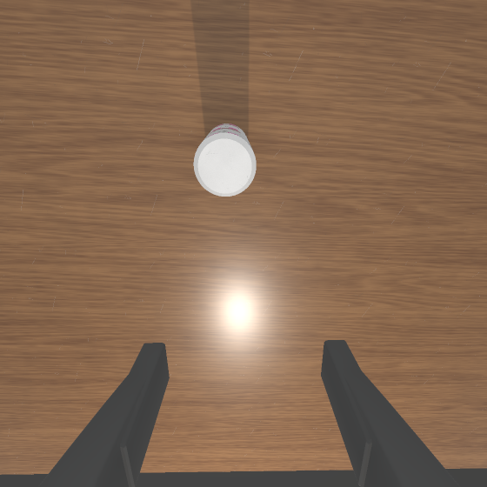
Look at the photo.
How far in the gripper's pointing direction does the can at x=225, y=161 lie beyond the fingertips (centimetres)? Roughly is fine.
About 16 centimetres, forward only.

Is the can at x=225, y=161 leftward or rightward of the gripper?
left

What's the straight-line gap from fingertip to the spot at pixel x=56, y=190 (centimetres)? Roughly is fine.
roughly 38 centimetres

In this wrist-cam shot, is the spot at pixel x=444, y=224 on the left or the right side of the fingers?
My answer: right.

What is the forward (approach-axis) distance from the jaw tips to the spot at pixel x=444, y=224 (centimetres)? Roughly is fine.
Close to 31 centimetres.

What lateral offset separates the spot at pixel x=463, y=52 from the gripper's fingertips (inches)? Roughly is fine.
Should be 10 inches right.

